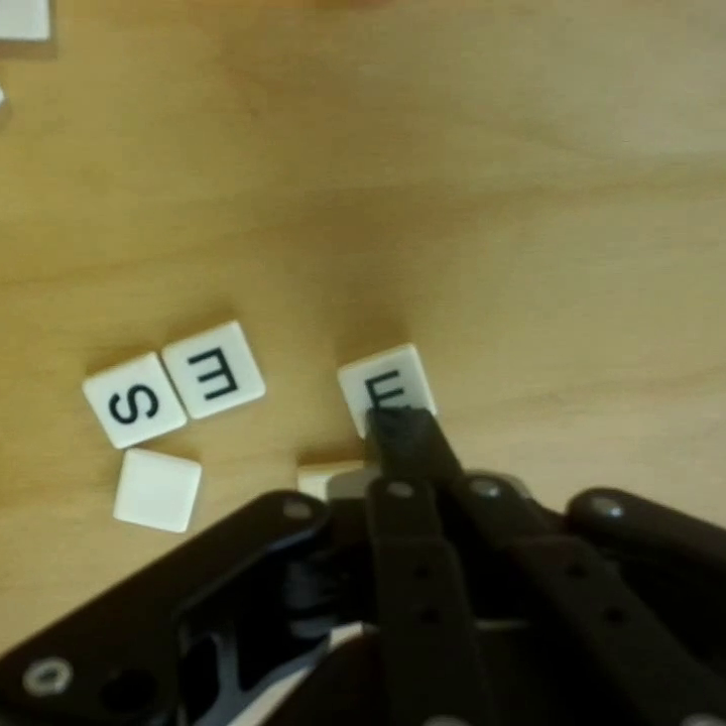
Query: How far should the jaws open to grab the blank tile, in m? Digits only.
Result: 0.019
